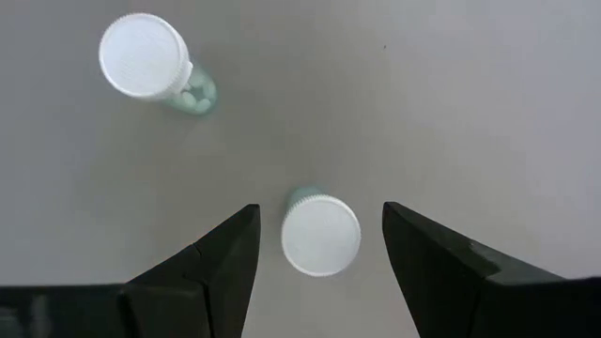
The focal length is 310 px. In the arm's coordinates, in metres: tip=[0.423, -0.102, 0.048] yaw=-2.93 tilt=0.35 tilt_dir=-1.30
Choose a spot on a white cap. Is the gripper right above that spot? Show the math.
White cap: at (320, 229)
Where the gripper would land: (328, 218)
Offset right in the picture ≈ -0.004 m
Offset up in the picture ≈ 0.000 m
Picture right, in the arm's axes = (cos(yaw), sin(yaw)) = (cos(-2.93), sin(-2.93)) = (-0.978, -0.210)
Picture up, in the arm's axes = (-sin(yaw), cos(yaw)) = (0.210, -0.978)
Move = offset right × picture right + offset up × picture up = -0.004 × (-0.978, -0.210) + 0.000 × (0.210, -0.978) = (0.004, 0.001) m
Goal = tip + move = (0.423, -0.102) + (0.004, 0.001) = (0.427, -0.101) m
Length of the move = √(0.004² + 0.001²) = 0.004 m
Lined up (within 0.02 m)? 0.004 < 0.02, so yes
